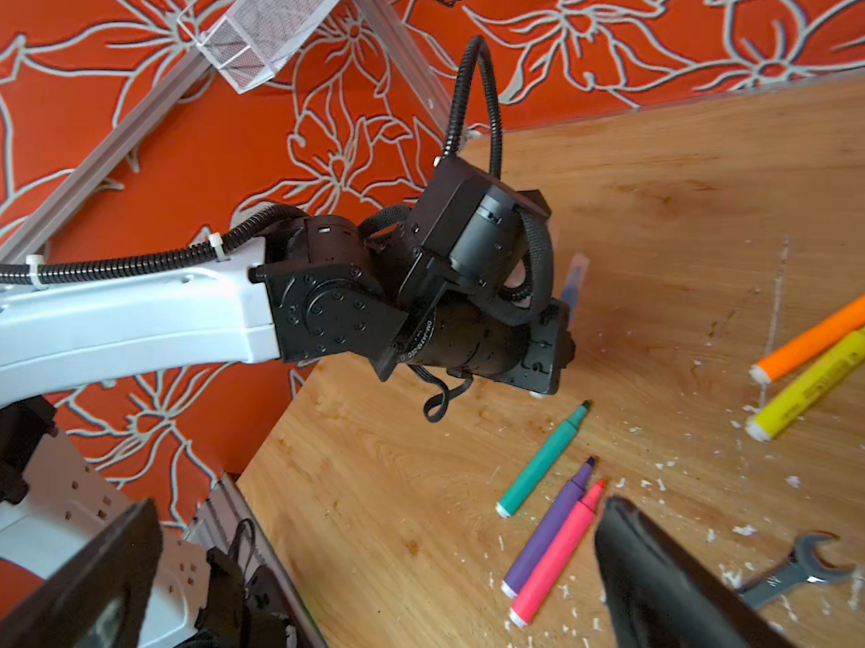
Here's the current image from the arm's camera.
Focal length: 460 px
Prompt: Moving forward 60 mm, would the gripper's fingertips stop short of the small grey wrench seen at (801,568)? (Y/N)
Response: Y

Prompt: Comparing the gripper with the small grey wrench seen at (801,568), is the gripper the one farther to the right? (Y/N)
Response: N

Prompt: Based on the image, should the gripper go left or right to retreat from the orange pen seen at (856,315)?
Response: left

